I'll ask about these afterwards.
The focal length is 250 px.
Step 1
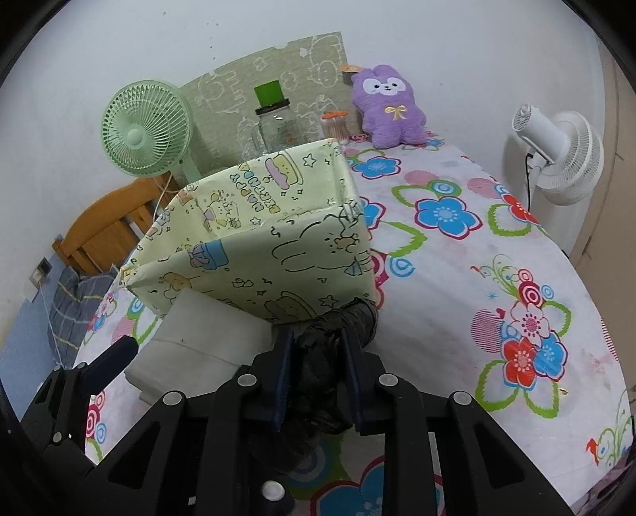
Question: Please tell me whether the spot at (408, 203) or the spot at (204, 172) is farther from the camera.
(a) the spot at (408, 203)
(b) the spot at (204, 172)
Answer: (b)

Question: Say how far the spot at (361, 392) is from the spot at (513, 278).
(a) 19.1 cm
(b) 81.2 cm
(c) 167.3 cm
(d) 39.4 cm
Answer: (a)

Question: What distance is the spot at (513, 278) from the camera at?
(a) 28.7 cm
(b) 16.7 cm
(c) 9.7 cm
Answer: (b)

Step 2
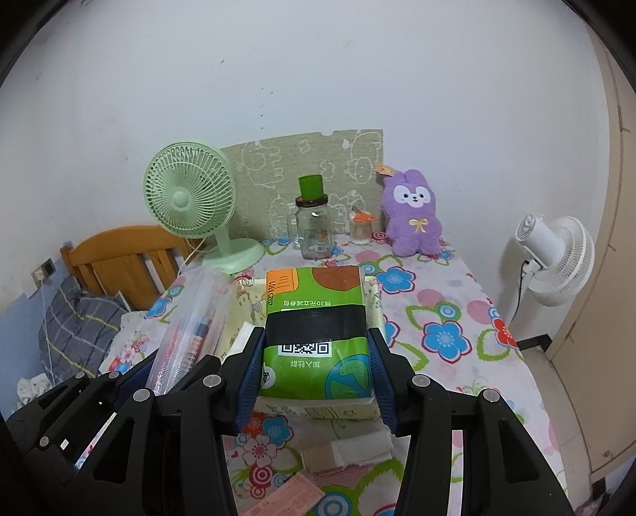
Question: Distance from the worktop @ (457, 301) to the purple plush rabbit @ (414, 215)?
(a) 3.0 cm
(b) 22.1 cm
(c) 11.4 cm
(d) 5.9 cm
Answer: (b)

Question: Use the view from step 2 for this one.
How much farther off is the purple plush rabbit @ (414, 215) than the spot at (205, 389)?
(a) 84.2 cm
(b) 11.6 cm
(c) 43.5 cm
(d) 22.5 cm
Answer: (c)

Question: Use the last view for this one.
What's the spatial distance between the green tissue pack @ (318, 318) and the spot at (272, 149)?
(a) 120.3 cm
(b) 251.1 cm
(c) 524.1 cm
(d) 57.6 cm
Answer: (d)

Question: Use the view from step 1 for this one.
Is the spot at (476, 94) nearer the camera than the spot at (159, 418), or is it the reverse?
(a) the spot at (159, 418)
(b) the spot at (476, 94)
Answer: (a)

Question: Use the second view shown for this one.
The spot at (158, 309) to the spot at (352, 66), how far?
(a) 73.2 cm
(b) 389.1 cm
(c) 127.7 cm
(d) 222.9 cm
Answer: (a)

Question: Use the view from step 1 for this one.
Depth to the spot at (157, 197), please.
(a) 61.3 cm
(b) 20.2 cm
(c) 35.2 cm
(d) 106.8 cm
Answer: (a)

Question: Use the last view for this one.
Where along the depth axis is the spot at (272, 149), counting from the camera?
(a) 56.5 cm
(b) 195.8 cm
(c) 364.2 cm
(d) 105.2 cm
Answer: (a)

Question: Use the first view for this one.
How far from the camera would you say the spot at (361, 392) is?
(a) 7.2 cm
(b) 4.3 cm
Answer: (a)

